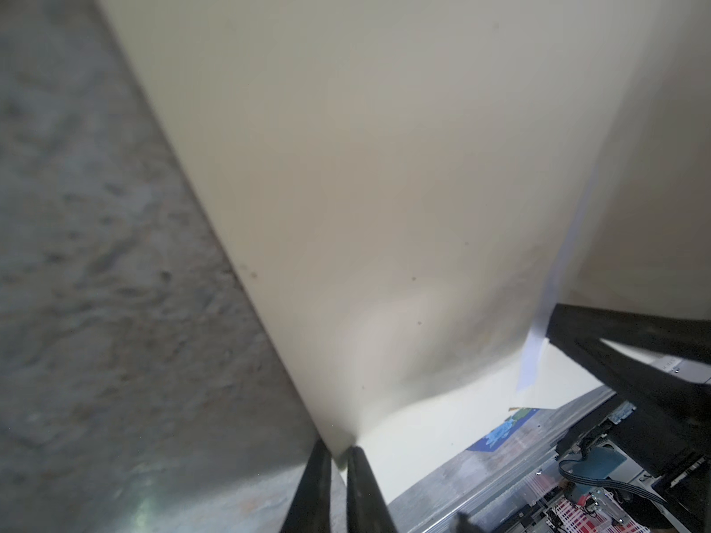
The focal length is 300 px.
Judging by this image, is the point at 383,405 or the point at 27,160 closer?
the point at 27,160

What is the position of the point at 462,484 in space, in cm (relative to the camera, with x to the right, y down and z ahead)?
(8.2, 15.8, 22.8)

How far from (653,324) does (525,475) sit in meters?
0.37

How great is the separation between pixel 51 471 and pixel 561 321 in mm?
143

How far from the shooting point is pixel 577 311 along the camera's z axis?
0.10m

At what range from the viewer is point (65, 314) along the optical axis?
38mm

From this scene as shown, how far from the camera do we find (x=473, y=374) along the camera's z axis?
0.12m

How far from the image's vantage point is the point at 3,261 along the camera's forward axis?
32 mm

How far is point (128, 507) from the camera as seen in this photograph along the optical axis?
0.06 meters

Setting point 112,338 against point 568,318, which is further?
point 568,318

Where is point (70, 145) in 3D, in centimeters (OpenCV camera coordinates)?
(-3.1, -1.2, 3.1)

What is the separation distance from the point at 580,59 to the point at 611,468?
52.3cm

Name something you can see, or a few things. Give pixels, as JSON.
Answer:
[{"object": "envelope", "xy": [384, 184]}]

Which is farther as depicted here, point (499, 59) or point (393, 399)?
point (393, 399)

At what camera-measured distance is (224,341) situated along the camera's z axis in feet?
0.18

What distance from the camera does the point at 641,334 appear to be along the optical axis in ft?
0.30

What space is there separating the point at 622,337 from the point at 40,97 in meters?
0.14

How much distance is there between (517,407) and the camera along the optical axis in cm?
16.5
